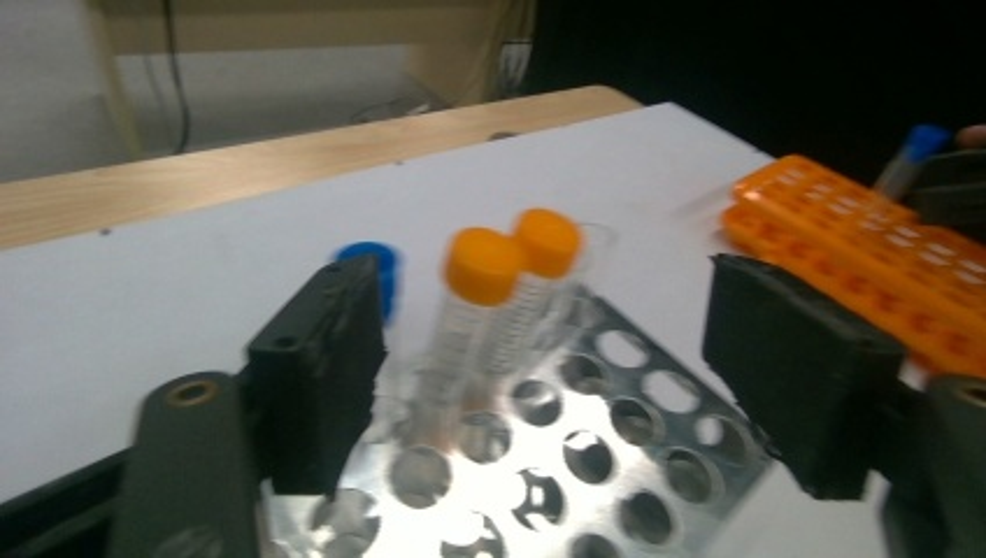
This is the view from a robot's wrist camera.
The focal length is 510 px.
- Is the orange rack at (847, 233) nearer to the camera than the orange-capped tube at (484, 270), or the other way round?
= orange-capped tube
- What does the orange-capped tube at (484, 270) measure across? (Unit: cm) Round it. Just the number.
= 2
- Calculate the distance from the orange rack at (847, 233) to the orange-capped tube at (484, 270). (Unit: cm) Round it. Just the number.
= 34
